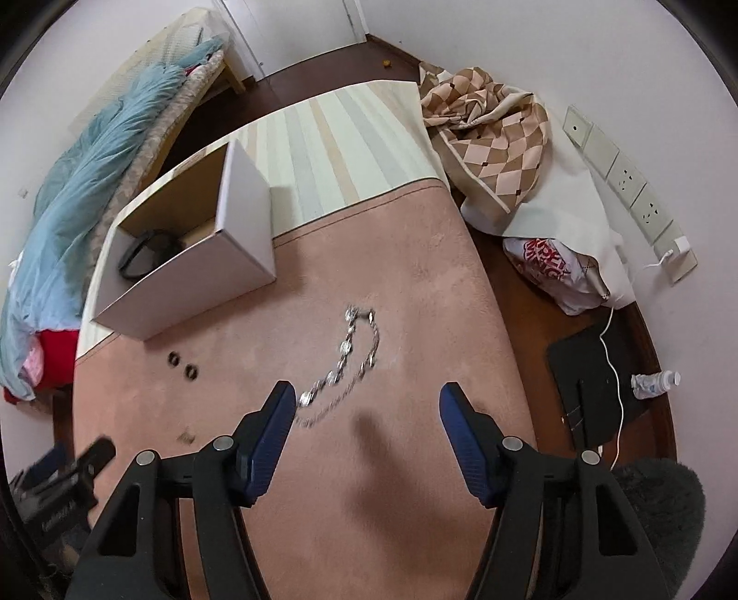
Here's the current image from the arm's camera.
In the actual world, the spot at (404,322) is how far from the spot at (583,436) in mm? 566mm
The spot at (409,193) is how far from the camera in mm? 211mm
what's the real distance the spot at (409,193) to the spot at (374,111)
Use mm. 154mm
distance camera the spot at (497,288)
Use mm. 611mm
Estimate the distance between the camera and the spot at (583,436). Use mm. 432mm
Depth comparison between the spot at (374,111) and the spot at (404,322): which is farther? the spot at (374,111)
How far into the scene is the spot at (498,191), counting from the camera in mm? 503mm
